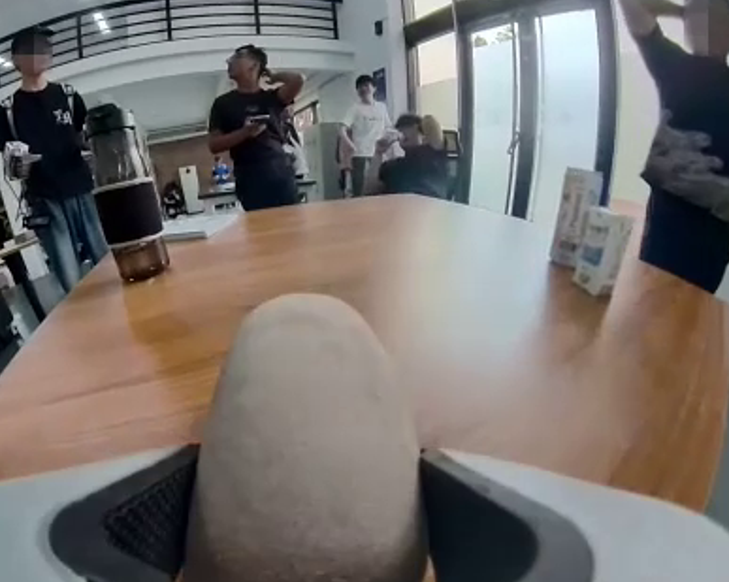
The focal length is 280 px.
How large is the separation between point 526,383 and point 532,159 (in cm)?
311.3

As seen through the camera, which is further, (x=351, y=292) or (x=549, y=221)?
(x=549, y=221)

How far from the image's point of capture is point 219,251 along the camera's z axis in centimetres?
44.5

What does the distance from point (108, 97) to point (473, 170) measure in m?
5.005

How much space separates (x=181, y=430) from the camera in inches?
5.15

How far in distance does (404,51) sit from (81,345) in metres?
4.460

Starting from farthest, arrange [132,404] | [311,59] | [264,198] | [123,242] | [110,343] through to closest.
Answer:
[311,59] → [264,198] → [123,242] → [110,343] → [132,404]

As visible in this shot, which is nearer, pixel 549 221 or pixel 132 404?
pixel 132 404

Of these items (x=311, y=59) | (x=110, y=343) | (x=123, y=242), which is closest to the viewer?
(x=110, y=343)

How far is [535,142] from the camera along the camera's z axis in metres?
2.441

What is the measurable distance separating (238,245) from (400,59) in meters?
4.085

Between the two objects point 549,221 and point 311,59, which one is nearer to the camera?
point 549,221

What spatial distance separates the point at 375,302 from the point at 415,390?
0.120 meters

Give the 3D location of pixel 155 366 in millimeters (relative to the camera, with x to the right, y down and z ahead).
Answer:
(-160, 58, 178)

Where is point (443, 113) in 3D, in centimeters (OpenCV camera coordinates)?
(102.0, -215.4, 320.5)

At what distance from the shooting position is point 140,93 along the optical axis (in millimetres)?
2875

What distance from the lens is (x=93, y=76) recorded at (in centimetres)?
209.8

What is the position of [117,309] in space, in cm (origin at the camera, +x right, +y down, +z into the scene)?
(-28.7, 2.0, 25.7)

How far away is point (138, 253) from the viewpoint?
325 mm

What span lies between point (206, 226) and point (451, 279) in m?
0.549

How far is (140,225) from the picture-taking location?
31.4 centimetres

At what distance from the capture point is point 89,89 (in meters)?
2.143

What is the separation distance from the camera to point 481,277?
337 millimetres
